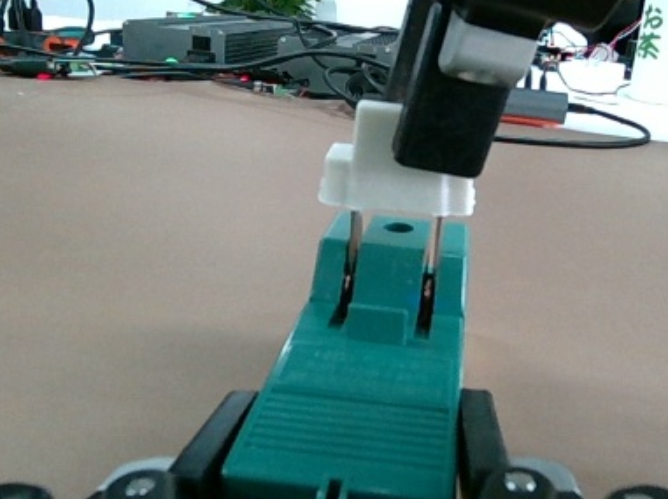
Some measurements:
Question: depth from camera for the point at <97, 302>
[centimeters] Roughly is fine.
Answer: 25 cm

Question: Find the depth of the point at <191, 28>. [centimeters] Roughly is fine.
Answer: 73 cm

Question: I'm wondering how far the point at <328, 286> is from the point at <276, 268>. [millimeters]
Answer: 105 mm

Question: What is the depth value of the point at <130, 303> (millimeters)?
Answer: 254 mm

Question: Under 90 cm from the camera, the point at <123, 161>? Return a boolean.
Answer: true

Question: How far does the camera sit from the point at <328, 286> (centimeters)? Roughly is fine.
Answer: 18 cm

